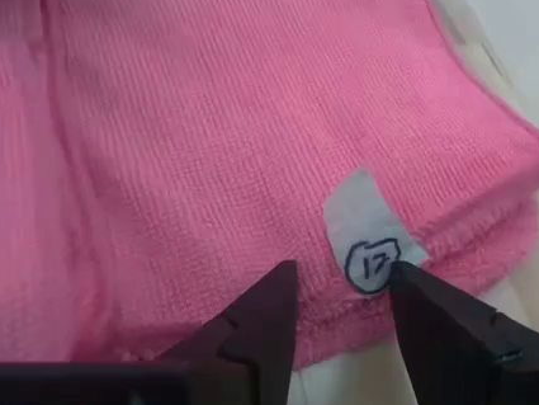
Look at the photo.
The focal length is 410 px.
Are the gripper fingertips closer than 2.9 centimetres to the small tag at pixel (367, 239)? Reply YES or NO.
YES
